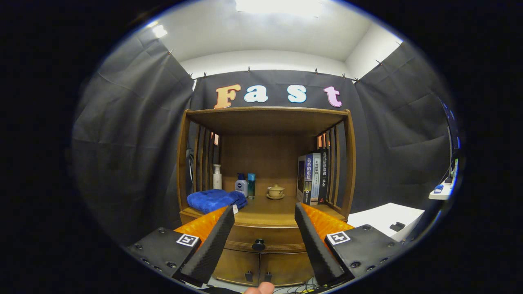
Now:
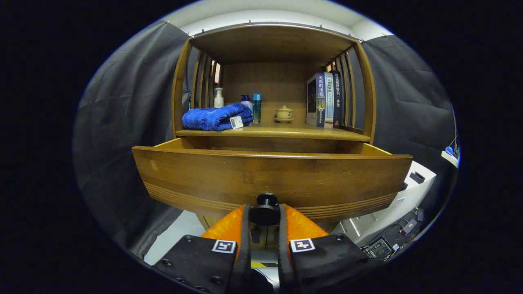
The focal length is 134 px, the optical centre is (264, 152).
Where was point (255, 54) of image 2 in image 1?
[251, 130]
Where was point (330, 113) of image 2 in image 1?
[315, 193]
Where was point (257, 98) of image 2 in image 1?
[252, 178]
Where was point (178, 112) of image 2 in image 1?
[183, 191]
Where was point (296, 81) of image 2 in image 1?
[288, 156]
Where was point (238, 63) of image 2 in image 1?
[234, 134]
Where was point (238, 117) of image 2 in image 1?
[234, 205]
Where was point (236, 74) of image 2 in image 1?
[233, 146]
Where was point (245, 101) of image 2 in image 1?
[241, 180]
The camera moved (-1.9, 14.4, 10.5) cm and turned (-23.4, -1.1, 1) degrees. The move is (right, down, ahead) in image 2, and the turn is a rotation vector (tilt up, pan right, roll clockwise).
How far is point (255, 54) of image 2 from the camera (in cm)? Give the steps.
Same point in image 1: (251, 130)
Lens distortion: too large to triangulate
Estimated depth ≈ 45.8 cm
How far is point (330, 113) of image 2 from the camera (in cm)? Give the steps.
Same point in image 1: (315, 193)
Lens distortion: too large to triangulate
Estimated depth ≈ 45.5 cm
